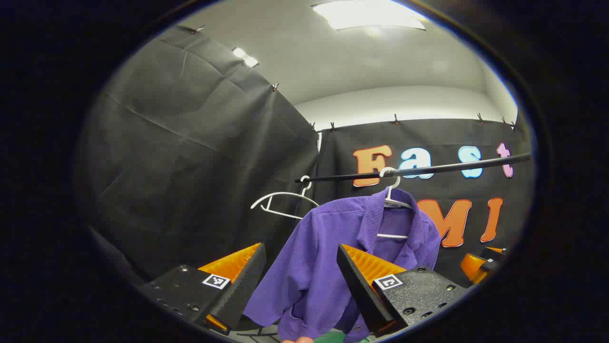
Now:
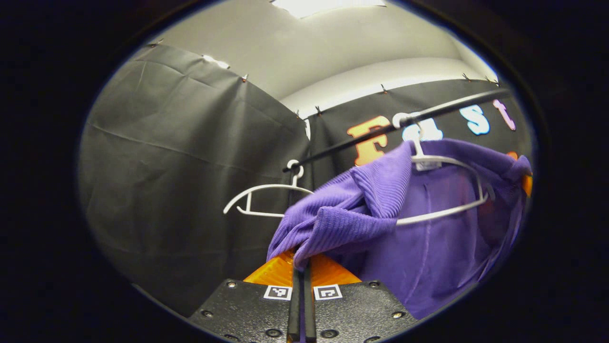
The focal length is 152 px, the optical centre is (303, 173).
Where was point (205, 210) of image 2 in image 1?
[226, 202]
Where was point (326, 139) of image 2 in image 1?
[333, 155]
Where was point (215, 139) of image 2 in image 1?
[242, 142]
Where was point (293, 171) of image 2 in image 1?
[304, 183]
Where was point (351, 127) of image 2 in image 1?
[358, 150]
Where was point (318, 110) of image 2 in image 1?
[332, 126]
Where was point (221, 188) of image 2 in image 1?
[241, 186]
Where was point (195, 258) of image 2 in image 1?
[207, 241]
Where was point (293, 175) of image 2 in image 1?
[303, 186]
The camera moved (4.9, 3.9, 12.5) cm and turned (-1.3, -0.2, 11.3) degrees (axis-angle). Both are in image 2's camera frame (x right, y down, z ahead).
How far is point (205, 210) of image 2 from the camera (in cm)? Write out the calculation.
Match in image 1: (226, 202)
Lens distortion: too large to triangulate
Estimated depth ~ 43.0 cm
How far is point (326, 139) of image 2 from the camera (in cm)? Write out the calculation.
Match in image 1: (333, 155)
Lens distortion: too large to triangulate
Estimated depth ~ 106.4 cm
